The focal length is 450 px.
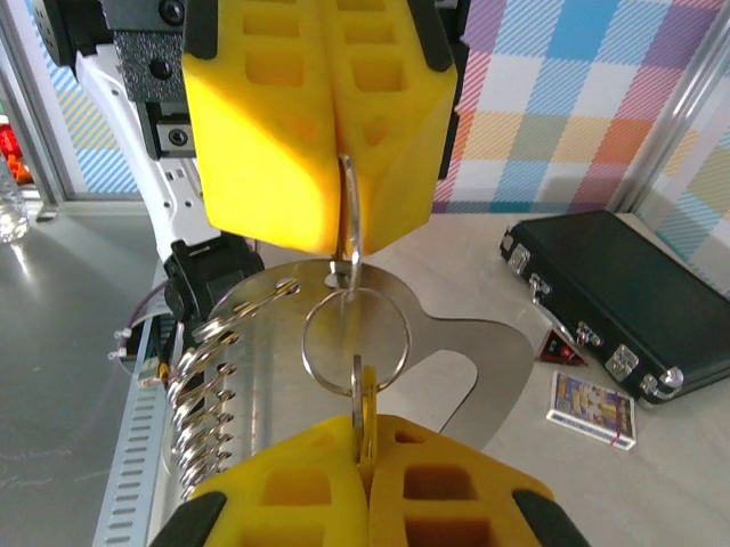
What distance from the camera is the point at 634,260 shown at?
624 mm

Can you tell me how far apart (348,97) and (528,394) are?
0.507m

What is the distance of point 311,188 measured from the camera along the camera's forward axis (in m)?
0.070

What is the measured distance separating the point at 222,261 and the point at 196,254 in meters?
0.024

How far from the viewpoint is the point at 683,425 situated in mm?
505

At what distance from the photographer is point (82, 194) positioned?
69.6 cm

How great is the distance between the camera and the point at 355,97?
77mm

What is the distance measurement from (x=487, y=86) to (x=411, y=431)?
72.1 centimetres

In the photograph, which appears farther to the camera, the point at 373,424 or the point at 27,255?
the point at 27,255

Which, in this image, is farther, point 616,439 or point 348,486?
point 616,439

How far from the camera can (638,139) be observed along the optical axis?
823 millimetres

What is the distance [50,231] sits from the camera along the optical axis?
62.6 cm

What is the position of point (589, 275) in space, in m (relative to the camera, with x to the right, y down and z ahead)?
(0.300, 0.000, 0.582)

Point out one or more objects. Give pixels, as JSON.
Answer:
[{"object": "yellow-headed key", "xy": [368, 393]}, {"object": "flat silver plate", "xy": [479, 353]}, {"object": "round split ring", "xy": [394, 343]}]

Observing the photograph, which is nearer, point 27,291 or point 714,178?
point 27,291

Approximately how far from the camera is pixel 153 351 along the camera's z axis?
0.501m

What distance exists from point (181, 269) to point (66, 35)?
22.2cm

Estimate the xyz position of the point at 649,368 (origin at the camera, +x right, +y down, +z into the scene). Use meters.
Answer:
(0.317, 0.103, 0.486)
